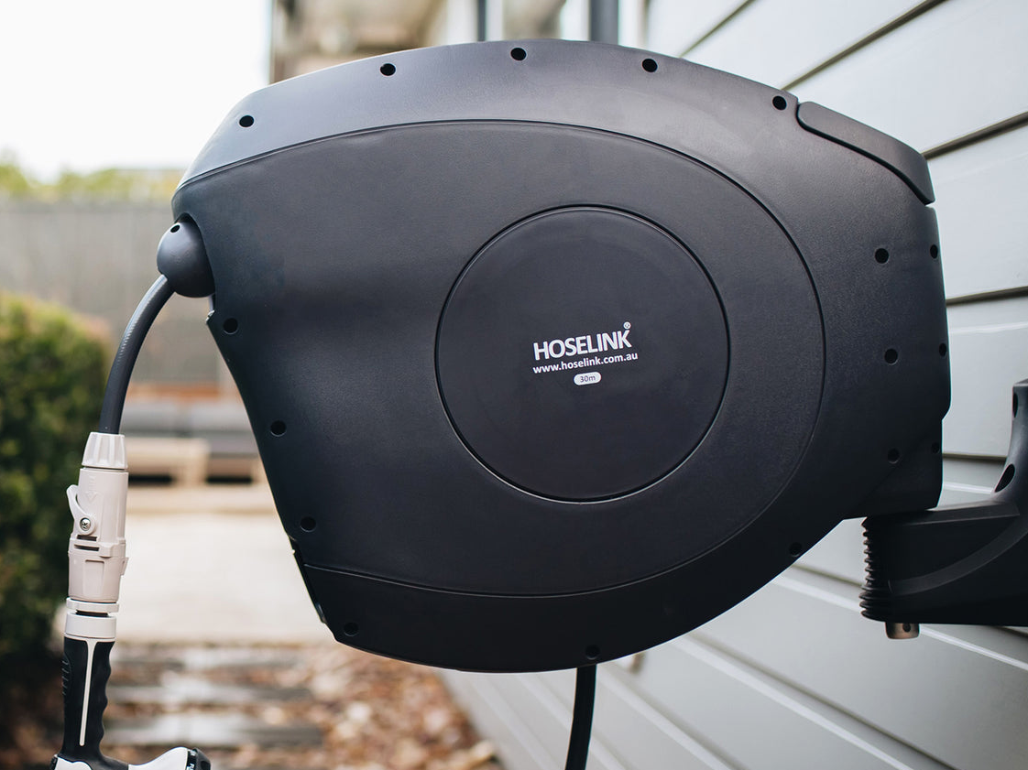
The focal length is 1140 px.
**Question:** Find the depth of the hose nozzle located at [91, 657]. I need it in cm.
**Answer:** It's about 74.9 centimetres away.

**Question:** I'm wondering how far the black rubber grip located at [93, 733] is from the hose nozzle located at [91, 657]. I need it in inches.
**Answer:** I get 2.1 inches.

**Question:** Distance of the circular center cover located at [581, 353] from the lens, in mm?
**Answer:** Looks like 743 millimetres.

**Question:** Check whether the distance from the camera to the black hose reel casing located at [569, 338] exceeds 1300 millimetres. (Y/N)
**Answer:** N.

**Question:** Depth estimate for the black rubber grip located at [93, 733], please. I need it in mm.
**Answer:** About 757 millimetres.

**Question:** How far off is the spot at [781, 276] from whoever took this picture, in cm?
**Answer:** The spot at [781, 276] sits about 74.7 centimetres away.

